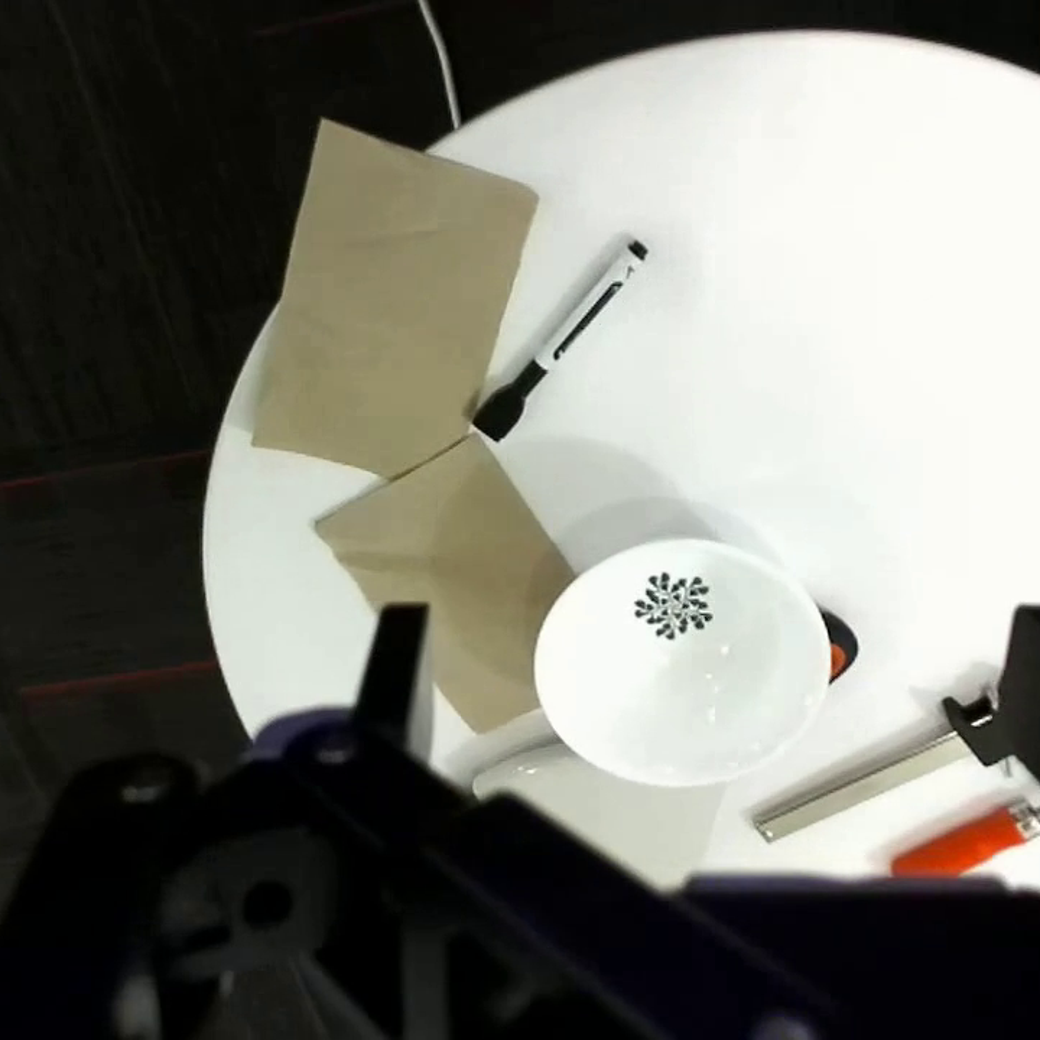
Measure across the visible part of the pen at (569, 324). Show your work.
Real size ≈ 11.6 cm
Opposite edges: (483, 433), (635, 241)
Apparent size = √((635 − 483)² + (433 − 241)²) = 245 px
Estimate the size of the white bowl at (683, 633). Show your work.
Real size ≈ 14.8 cm
Opposite edges: (535, 663), (828, 663)
Apparent size = 828 − 535 = 293 px
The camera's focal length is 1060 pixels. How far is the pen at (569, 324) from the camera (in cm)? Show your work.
Distance from the camera = focal length × real size ÷ apparent size = 1060 × 11.6 ÷ 245 = 50.2 cm
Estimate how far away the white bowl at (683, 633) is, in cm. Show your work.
Distance from the camera = focal length × real size ÷ apparent size = 1060 × 14.8 ÷ 293 = 53.5 cm
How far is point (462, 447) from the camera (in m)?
0.545
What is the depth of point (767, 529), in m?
0.567
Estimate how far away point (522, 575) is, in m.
0.577
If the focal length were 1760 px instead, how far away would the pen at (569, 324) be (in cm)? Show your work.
Distance from the camera = focal length × real size ÷ apparent size = 1760 × 11.6 ÷ 245 = 83.3 cm
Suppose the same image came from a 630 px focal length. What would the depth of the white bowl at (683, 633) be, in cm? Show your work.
Distance from the camera = focal length × real size ÷ apparent size = 630 × 14.8 ÷ 293 = 31.8 cm
